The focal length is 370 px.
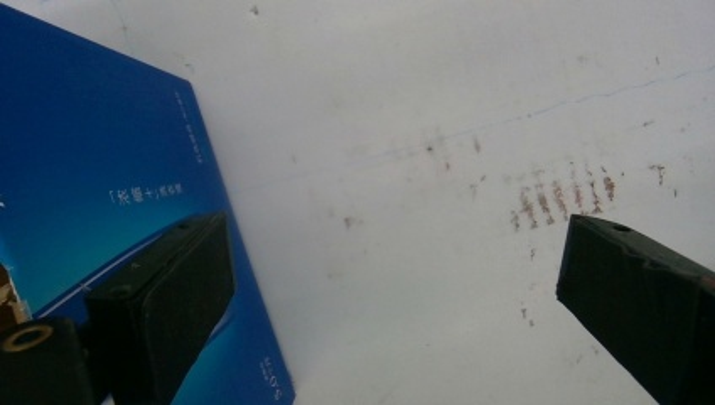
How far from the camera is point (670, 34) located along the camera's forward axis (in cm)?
23.2

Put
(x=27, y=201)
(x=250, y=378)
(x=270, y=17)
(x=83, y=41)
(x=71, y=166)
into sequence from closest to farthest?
(x=27, y=201) < (x=71, y=166) < (x=83, y=41) < (x=250, y=378) < (x=270, y=17)

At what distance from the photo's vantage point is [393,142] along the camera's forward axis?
25.2 cm

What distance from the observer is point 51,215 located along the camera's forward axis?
0.120m

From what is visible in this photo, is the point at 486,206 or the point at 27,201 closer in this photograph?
the point at 27,201

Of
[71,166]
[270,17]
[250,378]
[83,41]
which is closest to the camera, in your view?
[71,166]

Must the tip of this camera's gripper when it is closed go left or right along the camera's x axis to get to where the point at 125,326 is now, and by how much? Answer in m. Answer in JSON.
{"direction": "left", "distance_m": 0.047}

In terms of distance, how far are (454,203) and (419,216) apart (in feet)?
0.086

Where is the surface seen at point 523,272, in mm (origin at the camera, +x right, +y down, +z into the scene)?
(118, 49, 260)

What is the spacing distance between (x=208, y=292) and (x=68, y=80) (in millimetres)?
123

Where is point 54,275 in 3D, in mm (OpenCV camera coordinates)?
(-97, 23, 116)

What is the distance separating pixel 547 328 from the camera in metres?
0.266

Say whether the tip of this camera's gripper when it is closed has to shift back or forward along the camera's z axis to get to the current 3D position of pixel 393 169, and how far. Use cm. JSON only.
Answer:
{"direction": "forward", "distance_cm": 14.1}

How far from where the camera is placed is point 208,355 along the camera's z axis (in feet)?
0.614

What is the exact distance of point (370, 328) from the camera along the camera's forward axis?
27.3 cm

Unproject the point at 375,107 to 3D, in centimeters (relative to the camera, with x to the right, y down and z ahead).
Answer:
(1.2, -6.5, 24.9)

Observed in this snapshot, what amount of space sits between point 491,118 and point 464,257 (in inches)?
3.84

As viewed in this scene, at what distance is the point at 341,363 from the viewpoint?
279 millimetres

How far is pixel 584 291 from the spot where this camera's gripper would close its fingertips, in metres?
0.054

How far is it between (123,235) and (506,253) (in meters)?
0.231

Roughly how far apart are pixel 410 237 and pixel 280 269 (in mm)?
98

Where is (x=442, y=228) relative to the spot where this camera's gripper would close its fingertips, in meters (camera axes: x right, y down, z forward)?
(0.050, 0.011, 0.145)

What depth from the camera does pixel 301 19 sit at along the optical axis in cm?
24.4

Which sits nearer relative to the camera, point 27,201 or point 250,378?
point 27,201

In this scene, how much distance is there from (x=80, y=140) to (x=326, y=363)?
0.717 ft

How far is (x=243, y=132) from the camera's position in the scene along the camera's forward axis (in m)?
0.257

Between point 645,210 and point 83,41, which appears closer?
point 83,41
